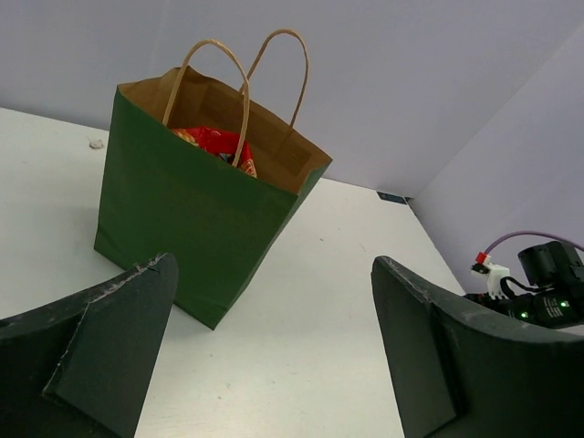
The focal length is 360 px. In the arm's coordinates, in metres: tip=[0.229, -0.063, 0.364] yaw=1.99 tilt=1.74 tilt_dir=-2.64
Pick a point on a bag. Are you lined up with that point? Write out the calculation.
Bag: at (173, 198)
Going straight down, the gripper lands: below the image
Error right in the image ≈ -0.051 m
Error up in the image ≈ 0.205 m
Image right, in the arm's axes = (cos(yaw), sin(yaw)) = (cos(1.99), sin(1.99)) = (-0.407, 0.913)
Image up, in the arm's axes = (-sin(yaw), cos(yaw)) = (-0.913, -0.407)
Move = error right * image right + error up * image up = -0.051 * (-0.407, 0.913) + 0.205 * (-0.913, -0.407) = (-0.166, -0.130) m
Goal = tip + move = (0.229, -0.063) + (-0.166, -0.130) = (0.063, -0.193) m
Length of the move = sqrt((-0.166)^2 + (-0.130)^2) = 0.211 m
Lined up (within 0.02 m)? 0.211 >= 0.02, so no
